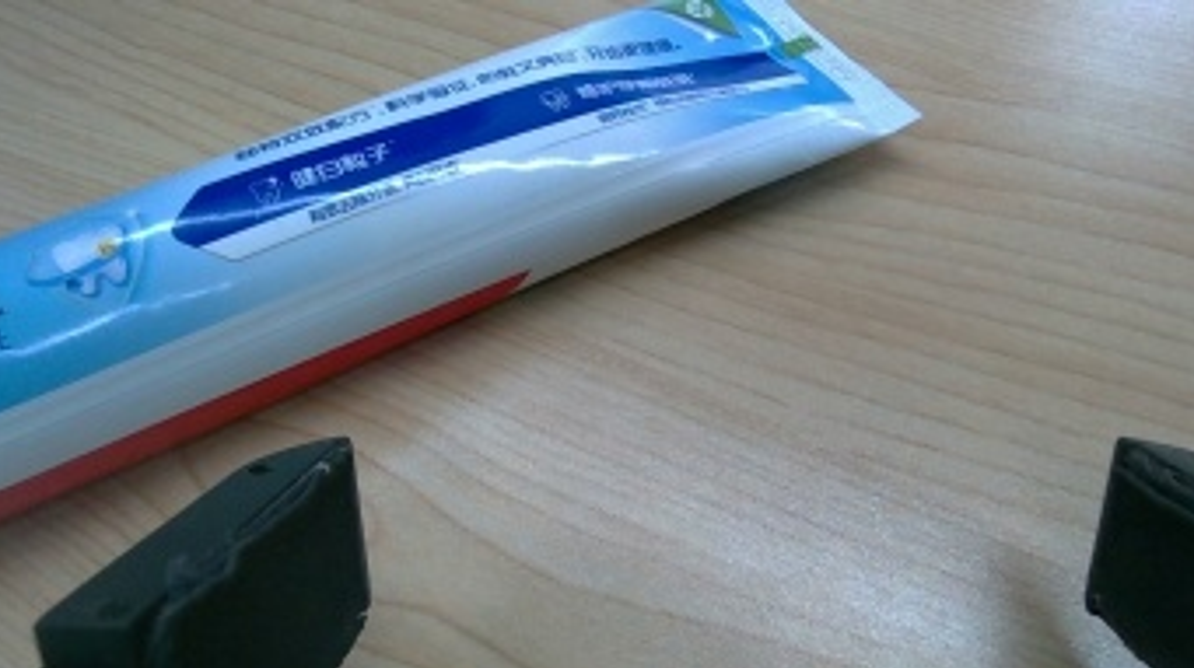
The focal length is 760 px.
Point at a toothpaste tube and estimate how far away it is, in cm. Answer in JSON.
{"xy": [120, 327], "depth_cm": 10.8}
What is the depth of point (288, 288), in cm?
11.4
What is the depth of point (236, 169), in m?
0.116
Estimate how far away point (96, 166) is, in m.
0.169
